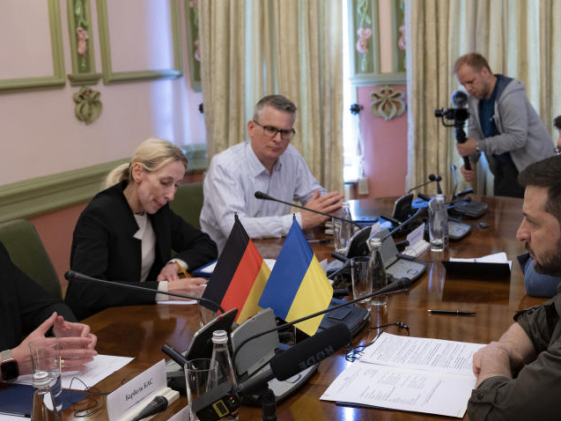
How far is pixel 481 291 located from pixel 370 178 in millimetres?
3055

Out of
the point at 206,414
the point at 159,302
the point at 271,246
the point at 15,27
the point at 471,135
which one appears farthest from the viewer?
the point at 471,135

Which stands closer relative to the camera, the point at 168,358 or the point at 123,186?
the point at 168,358

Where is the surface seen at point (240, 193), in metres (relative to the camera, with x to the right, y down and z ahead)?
(-0.18, -0.08, 3.36)

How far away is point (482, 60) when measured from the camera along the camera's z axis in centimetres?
432

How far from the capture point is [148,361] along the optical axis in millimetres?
1880

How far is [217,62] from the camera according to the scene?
17.2 feet

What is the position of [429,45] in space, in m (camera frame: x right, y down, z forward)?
(0.93, -1.04, 4.79)

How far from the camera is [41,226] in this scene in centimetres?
413

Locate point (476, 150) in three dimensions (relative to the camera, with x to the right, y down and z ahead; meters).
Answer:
(1.15, -0.36, 4.51)

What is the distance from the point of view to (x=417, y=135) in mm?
4937

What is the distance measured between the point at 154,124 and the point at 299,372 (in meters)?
4.03

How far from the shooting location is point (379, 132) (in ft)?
17.1

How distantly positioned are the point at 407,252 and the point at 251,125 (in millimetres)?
1064

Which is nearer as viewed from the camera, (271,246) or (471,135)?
(271,246)

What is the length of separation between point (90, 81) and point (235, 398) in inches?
137

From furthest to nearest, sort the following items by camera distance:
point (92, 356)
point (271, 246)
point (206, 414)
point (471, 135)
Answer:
point (471, 135) > point (271, 246) > point (92, 356) > point (206, 414)

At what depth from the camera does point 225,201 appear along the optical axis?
3.31 metres

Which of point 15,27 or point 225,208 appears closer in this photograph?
point 225,208

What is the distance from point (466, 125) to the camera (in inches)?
190

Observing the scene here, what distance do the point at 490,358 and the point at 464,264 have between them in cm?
84

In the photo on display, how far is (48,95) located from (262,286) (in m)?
2.71

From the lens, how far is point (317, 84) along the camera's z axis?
200 inches
